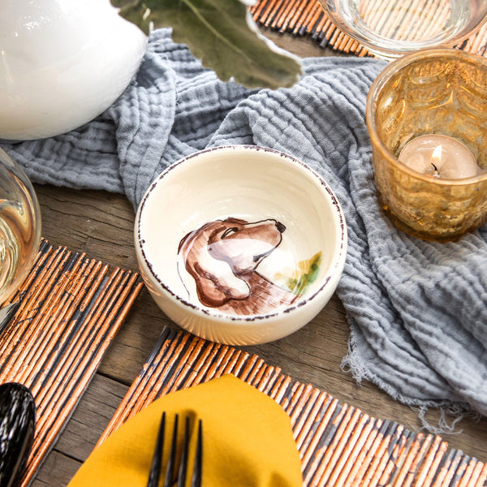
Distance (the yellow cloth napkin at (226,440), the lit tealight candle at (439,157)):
18.3 centimetres.
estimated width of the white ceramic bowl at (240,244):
10.7 centimetres.
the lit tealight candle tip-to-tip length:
4.0 centimetres.
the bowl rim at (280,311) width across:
9.8 centimetres.
